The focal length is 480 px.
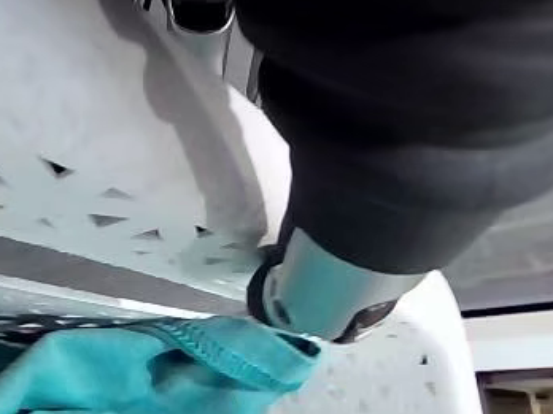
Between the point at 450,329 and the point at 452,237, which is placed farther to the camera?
the point at 450,329

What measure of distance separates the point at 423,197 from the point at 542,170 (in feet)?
0.048

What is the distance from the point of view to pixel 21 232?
3.20 inches

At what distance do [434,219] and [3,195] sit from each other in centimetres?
6.4

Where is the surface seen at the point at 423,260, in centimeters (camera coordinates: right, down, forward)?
(2.3, 0.8, 8.0)

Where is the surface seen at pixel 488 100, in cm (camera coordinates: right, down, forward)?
(2.2, -1.1, 5.5)

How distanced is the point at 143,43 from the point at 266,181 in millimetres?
34

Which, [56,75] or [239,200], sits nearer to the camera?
[56,75]

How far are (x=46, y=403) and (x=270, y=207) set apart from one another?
0.115m

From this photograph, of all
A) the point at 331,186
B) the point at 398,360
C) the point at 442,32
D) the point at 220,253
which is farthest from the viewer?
the point at 398,360

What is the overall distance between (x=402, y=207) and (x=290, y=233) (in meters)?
0.024

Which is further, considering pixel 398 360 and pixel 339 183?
pixel 398 360

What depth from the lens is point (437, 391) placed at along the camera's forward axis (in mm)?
169

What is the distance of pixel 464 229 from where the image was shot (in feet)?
0.242

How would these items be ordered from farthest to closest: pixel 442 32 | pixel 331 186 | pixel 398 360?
pixel 398 360 > pixel 331 186 > pixel 442 32

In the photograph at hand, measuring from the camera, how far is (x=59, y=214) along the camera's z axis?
7.8 centimetres

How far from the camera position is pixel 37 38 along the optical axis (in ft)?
0.177

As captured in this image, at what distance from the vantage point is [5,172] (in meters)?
0.065

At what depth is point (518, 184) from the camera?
0.067m

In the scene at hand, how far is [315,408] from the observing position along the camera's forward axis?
0.184 m

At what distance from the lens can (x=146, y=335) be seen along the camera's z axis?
16.0 cm

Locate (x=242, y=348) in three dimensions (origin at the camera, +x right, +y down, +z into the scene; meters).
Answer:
(-0.012, 0.046, 0.159)
